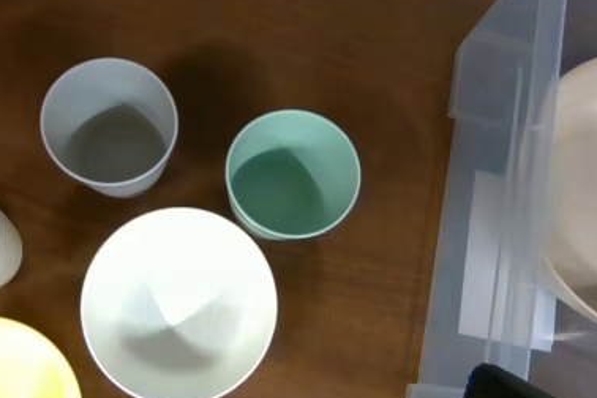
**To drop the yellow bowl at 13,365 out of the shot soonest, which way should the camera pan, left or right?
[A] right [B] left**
[A] right

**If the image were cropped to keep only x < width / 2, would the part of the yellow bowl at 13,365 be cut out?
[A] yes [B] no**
[B] no

